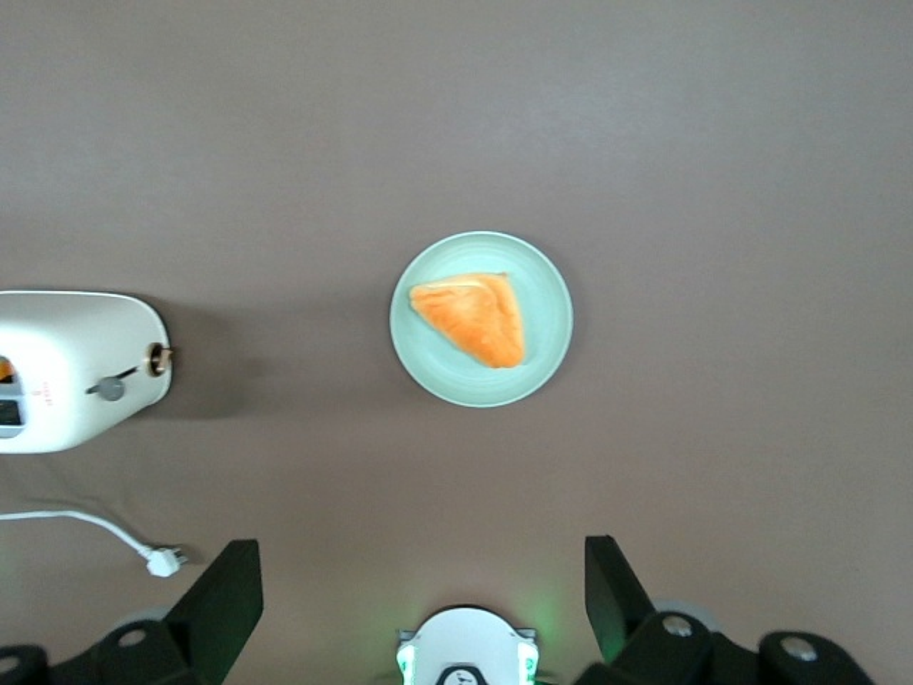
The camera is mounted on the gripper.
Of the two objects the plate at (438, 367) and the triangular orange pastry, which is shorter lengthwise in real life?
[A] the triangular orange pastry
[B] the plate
A
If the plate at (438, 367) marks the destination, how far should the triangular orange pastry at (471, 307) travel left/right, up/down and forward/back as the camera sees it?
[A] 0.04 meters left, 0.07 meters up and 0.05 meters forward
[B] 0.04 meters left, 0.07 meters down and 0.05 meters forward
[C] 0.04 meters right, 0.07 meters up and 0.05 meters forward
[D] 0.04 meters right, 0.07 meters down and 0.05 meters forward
B
